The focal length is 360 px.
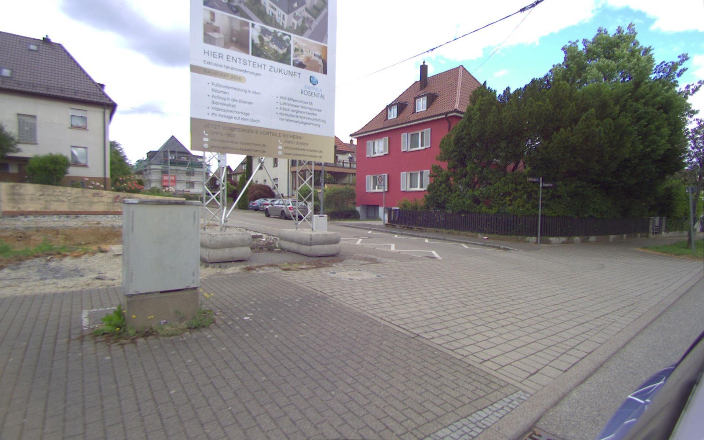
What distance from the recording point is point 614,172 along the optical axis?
52.1 ft

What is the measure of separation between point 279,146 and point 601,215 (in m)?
16.2

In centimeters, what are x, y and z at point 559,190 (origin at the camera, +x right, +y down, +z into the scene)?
(895, -105, 1537)

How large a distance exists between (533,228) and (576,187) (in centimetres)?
234

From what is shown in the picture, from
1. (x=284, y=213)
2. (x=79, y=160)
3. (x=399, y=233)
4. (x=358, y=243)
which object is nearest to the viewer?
(x=358, y=243)

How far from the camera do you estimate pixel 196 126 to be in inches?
330

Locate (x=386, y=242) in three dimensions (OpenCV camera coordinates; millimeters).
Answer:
(1549, 1003, 14326)

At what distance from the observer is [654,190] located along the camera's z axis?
67.3ft

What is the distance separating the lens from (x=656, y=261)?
1155 centimetres

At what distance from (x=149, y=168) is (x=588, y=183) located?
7316 centimetres

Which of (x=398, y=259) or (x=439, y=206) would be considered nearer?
(x=398, y=259)

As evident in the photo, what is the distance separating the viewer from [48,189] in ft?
80.1

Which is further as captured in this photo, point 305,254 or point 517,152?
point 517,152

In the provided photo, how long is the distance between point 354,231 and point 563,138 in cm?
976

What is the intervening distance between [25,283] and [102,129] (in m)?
28.1

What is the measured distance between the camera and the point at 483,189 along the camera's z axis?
55.1 ft

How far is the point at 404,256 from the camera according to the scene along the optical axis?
10412 mm

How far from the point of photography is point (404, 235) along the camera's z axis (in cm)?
1751

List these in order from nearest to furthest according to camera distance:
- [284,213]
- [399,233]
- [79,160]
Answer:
[399,233] < [284,213] < [79,160]

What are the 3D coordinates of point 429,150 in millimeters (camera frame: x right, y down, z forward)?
(5769, -4432, 25604)

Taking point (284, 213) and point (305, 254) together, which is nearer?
point (305, 254)

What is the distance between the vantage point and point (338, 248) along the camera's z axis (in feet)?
37.9

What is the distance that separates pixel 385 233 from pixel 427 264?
8.53 metres
